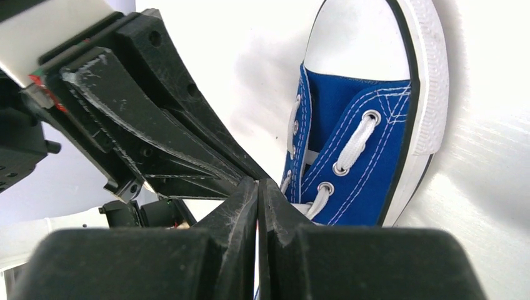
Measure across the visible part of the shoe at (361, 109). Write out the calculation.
True size ~ 8.3 cm
Edge pixels: (295, 101), (445, 121)
Apparent size = sqrt((445 - 295)**2 + (121 - 101)**2) = 151 px
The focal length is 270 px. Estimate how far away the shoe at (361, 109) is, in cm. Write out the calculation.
Distance from the camera = focal length * true size / apparent size = 270 * 8.3 / 151 = 14.8 cm
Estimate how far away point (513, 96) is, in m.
0.125
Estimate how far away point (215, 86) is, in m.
0.351
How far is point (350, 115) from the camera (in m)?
0.151
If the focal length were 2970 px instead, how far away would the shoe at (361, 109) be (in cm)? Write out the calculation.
Distance from the camera = focal length * true size / apparent size = 2970 * 8.3 / 151 = 163.3 cm
